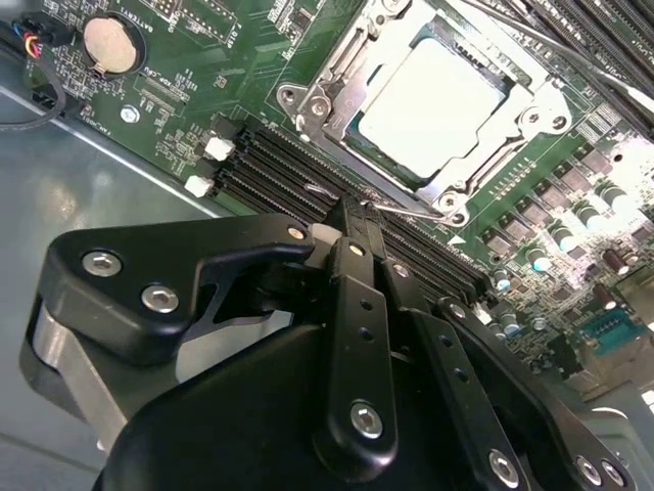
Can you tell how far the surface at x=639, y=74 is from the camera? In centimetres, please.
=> 14.7 cm
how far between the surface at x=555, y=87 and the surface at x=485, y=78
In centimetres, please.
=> 2.7 cm
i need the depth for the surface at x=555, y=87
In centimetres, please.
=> 15.0 cm
